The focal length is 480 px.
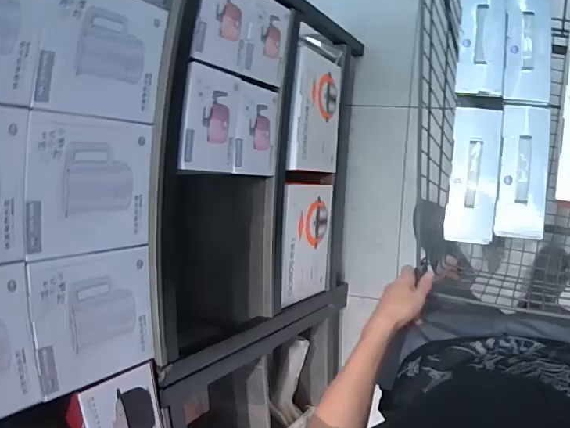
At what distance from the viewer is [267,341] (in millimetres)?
1129

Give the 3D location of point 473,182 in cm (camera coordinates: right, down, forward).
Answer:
(28.2, -4.9, 68.5)

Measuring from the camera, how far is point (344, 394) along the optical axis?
1.681 ft

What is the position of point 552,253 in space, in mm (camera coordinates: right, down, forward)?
(780, 119, 1256)

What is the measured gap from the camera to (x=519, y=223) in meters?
0.658

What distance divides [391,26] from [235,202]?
2.517 ft

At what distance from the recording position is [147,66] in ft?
2.456

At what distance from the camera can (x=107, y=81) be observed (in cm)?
68.8

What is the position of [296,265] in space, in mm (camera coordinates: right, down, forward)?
(28, 133, 1253)

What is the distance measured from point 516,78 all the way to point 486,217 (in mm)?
227

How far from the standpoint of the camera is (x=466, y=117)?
0.698 meters

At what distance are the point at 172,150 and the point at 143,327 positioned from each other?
0.972 ft

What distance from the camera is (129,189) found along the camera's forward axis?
750 mm

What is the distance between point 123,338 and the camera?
2.432 feet

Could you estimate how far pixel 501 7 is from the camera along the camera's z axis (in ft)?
2.214
